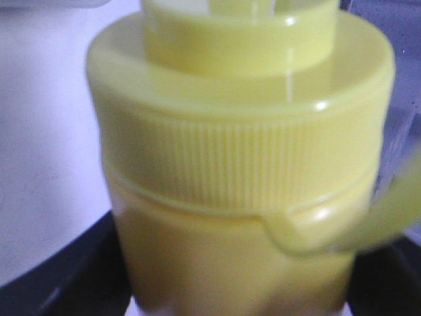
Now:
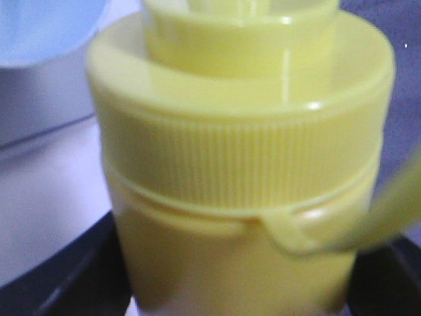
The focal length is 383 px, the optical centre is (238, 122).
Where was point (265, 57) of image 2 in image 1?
moved
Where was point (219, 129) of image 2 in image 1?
moved
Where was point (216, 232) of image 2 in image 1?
moved
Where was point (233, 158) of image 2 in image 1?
moved
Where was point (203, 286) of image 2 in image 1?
moved
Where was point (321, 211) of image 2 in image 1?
moved
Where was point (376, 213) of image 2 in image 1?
moved
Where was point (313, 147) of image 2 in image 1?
moved
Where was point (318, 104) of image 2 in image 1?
moved
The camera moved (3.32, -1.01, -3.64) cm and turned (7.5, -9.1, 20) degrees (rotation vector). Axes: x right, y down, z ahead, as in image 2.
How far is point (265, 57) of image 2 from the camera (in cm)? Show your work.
Match in image 1: it moved, so can't triangulate
Depth ≈ 6.3 cm
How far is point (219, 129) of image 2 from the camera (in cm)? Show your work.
Match in image 1: it moved, so can't triangulate
Depth ≈ 5.8 cm
